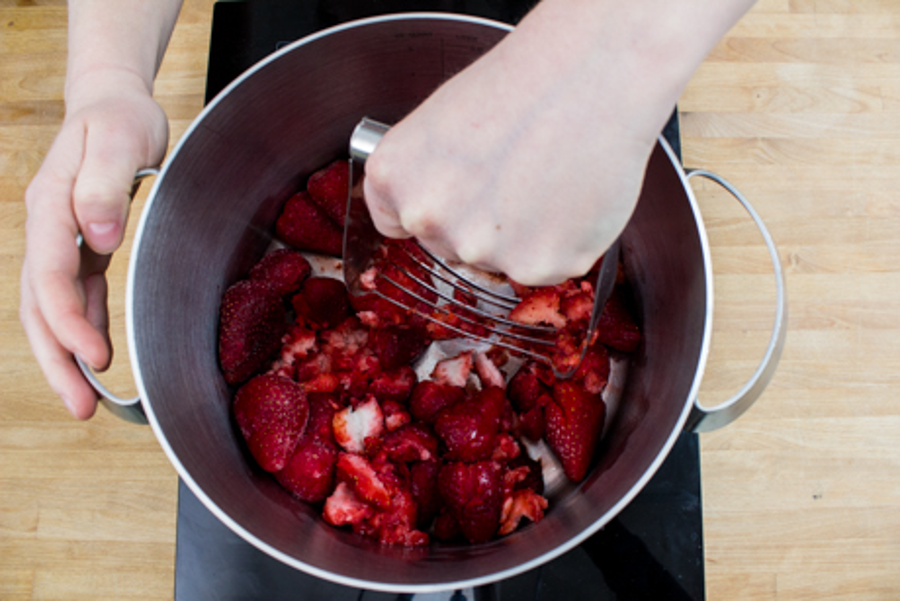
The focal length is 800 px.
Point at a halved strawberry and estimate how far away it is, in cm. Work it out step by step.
Location: (249, 329)
Edges: (237, 382), (259, 282)
Apparent size = sqrt((259 - 237)^2 + (382 - 282)^2) = 102 px
Actual size ≈ 5.2 cm
Depth = focal length * actual size / apparent size = 800 * 5.2 / 102 = 40.8 cm
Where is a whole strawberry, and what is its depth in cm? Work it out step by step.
Location: (314, 455)
Edges: (304, 500), (325, 394)
Apparent size = sqrt((325 - 304)^2 + (500 - 394)^2) = 108 px
Actual size ≈ 5.3 cm
Depth = focal length * actual size / apparent size = 800 * 5.3 / 108 = 39.3 cm
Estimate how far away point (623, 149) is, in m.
0.260
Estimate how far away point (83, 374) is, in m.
0.345
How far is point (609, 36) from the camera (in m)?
0.253
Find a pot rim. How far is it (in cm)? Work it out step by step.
Location: (290, 558)
Edges: (155, 188), (636, 494)
Apparent size = sqrt((636 - 155)^2 + (494 - 188)^2) = 570 px
Actual size ≈ 23.5 cm
Depth = focal length * actual size / apparent size = 800 * 23.5 / 570 = 33.0 cm
